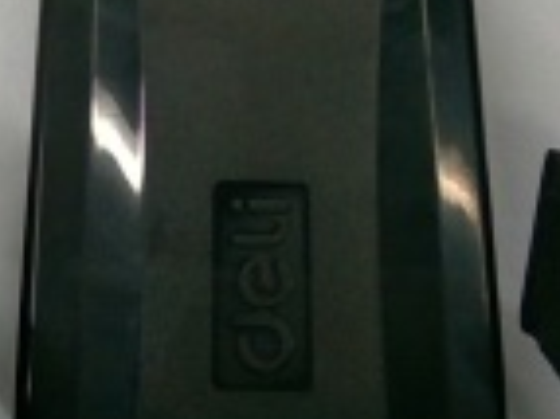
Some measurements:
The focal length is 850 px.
[INFO] the black eraser near (x=252, y=56) camera range: 93 mm
[INFO] farther from camera (point (x=424, y=397) vs point (x=499, y=131)): point (x=499, y=131)
[INFO] point (x=127, y=5) depth (from camera): 92 mm
[INFO] point (x=542, y=405) depth (from camera): 119 mm
